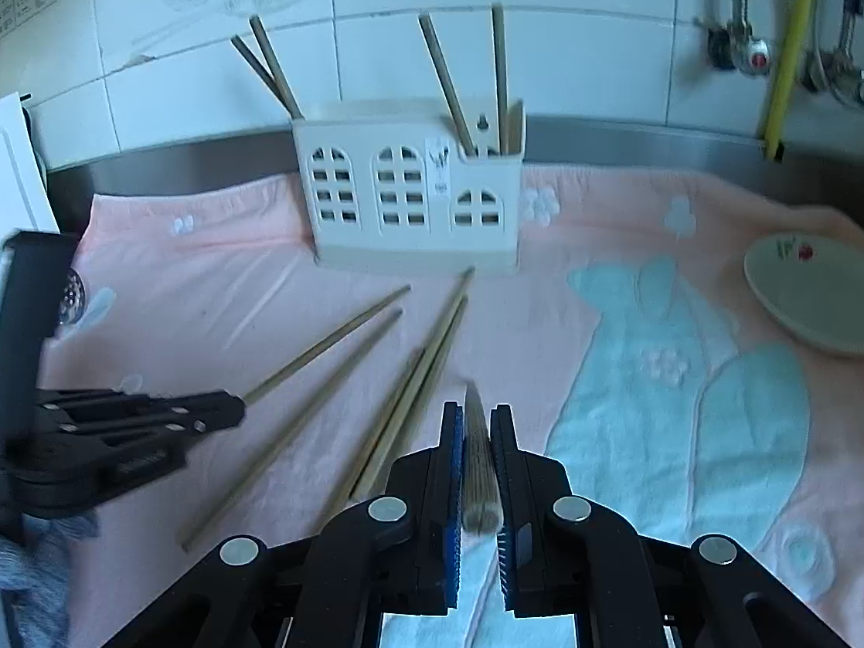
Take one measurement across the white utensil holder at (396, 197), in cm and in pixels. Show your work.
Real size: about 15.7 cm
Edge pixels: (408, 100), (413, 273)
Size in the image = sqrt((413 - 408)^2 + (273 - 100)^2) = 173 px
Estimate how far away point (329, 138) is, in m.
0.36
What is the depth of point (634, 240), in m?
0.46
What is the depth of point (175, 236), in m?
0.48
